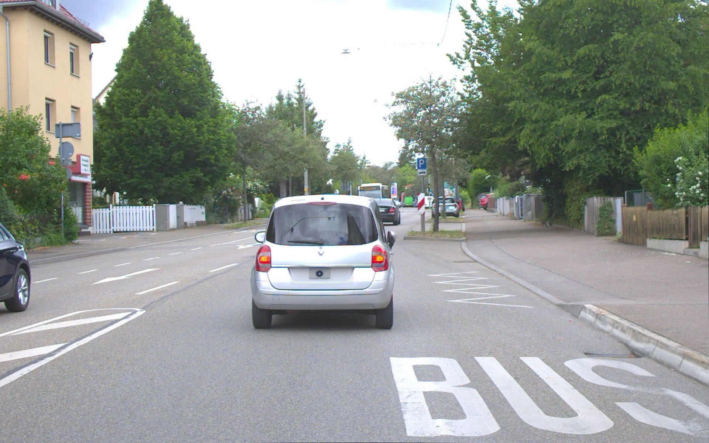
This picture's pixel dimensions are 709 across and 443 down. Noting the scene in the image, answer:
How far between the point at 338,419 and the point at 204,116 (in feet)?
204

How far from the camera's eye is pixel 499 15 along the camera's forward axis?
46.1 meters

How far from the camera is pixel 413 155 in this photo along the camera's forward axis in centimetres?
4521

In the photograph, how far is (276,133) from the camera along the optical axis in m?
71.3

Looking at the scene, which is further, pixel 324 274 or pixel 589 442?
pixel 324 274

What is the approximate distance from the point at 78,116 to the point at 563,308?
40.4 metres

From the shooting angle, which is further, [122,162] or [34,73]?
[122,162]

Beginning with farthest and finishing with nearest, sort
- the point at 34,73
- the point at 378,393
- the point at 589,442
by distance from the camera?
the point at 34,73, the point at 378,393, the point at 589,442

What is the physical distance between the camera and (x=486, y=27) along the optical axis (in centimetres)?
4652

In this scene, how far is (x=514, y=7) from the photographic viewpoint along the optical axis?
47888mm

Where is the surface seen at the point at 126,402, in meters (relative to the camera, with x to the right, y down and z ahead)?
(-1.70, 1.39, 9.56)

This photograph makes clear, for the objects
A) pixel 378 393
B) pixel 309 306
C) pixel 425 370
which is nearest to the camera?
pixel 378 393

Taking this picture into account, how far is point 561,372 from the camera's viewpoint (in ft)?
36.8

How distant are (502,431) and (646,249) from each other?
24157 millimetres

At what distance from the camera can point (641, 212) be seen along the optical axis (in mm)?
34098

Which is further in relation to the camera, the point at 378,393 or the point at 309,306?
the point at 309,306

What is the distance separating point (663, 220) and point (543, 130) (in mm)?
10687

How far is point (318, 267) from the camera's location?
13.8 m

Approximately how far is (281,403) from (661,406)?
2.83 metres

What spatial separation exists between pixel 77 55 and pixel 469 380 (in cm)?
4693

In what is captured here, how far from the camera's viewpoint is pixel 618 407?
9308 millimetres

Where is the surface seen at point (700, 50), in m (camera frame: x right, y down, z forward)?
(11.28, -5.35, 40.94)

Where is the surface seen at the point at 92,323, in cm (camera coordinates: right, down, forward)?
(-327, 133, 1595)
